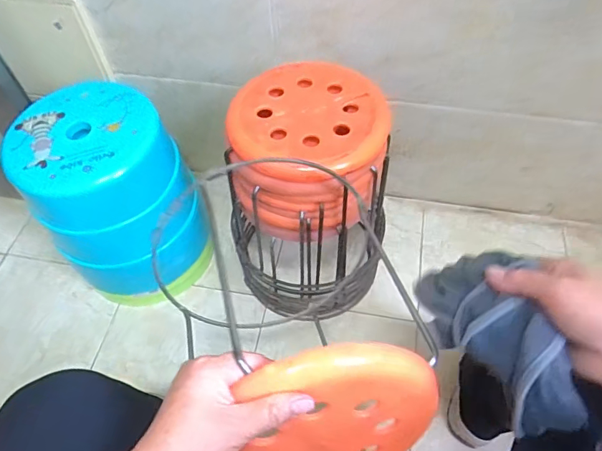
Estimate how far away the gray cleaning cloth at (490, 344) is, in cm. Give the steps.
Edge pixels: (469, 256), (530, 437)
True span ≈ 16.8 cm
Apparent span = √((530 − 469)² + (437 − 256)²) = 191 px
Focal length ≈ 460 px
Distance from the camera = focal length × true span / apparent span = 460 × 16.8 / 191 = 40.5 cm
